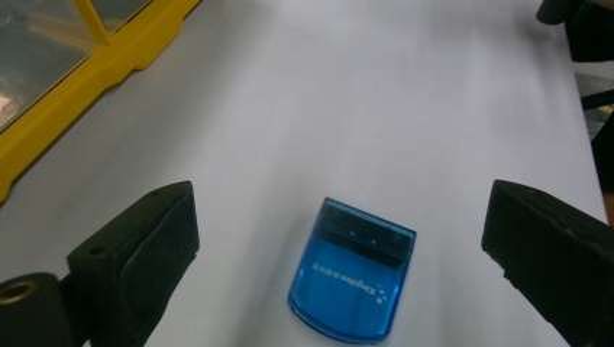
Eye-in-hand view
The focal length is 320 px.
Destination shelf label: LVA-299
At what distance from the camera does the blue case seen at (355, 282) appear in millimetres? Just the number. 146
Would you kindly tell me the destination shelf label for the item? LVA-299
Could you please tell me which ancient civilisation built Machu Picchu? The Inca
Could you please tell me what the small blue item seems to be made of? Translucent plastic
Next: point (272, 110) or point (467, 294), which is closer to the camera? point (467, 294)
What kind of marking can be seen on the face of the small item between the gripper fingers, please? Pale printed lettering with a small dotted logo
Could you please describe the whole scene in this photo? A small blue item lies on a pale, smooth surface between the dark fingers of a gripper. Part of a yellow-framed object with clear panels is visible at the upper left, and some dark objects are at the right edge.
